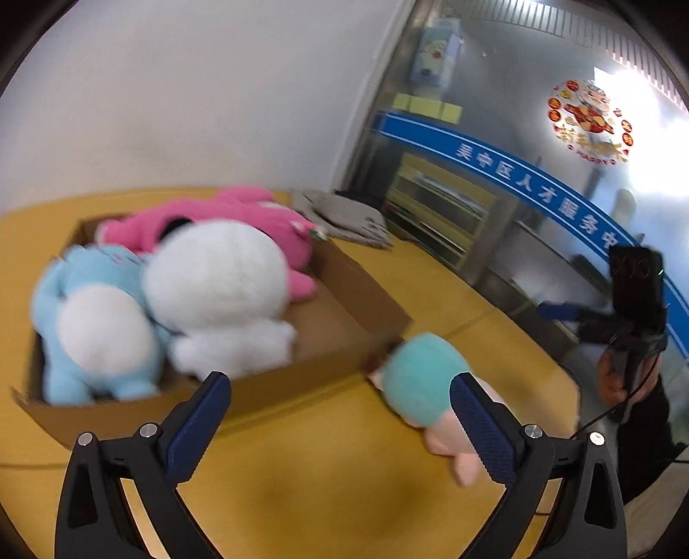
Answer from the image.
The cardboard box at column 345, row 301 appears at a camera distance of 448 mm.
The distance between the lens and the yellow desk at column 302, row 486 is 192 mm.
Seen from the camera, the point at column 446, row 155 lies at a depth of 798 mm.
